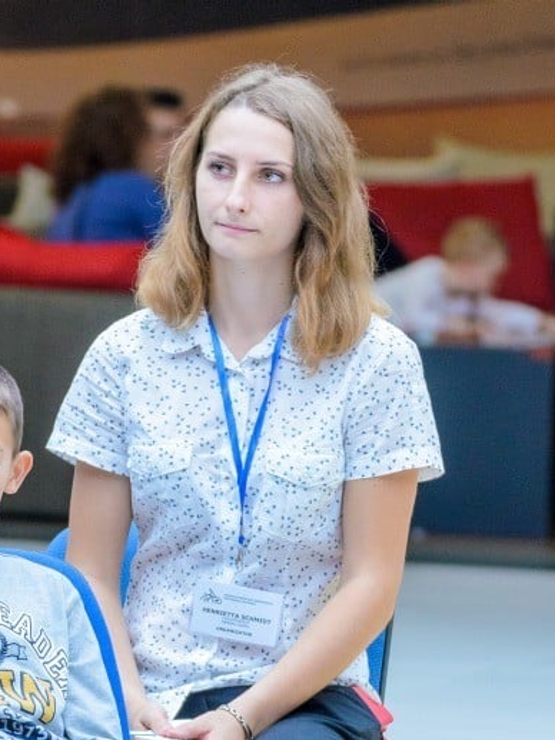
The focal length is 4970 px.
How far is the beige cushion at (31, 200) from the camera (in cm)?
2144.1
